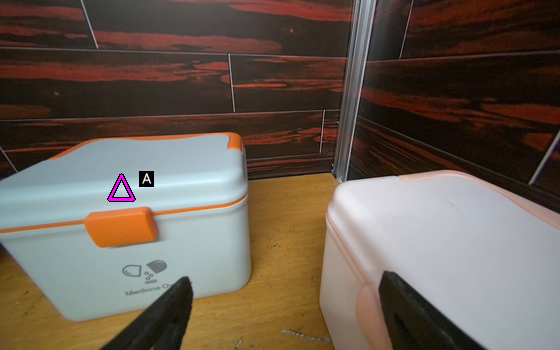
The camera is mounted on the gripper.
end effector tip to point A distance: 168 mm
